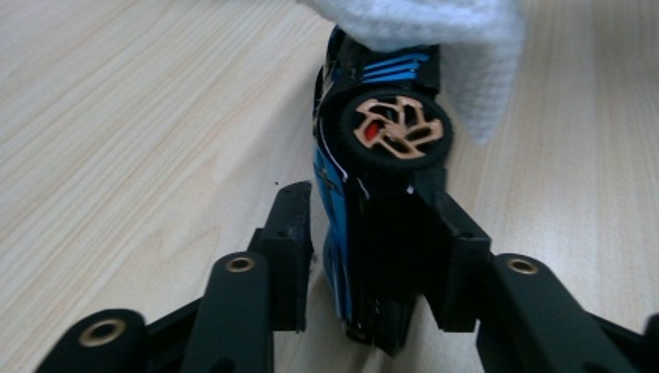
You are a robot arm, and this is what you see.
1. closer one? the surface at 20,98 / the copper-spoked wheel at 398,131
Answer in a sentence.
In this photo, of the surface at 20,98 and the copper-spoked wheel at 398,131, the one closer to the camera is the copper-spoked wheel at 398,131.
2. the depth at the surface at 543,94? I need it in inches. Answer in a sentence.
In camera coordinates, the surface at 543,94 has a depth of 6.2 inches.
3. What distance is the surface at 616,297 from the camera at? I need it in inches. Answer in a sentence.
The surface at 616,297 lies at roughly 4.1 inches from the camera.
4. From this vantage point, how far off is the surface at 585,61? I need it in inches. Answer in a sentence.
The z-distance from the camera to the surface at 585,61 is 6.6 inches.
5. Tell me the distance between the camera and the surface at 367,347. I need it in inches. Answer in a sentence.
The distance between the lens and the surface at 367,347 is 3.8 inches.
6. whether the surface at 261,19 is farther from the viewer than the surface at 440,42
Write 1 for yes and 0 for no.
1
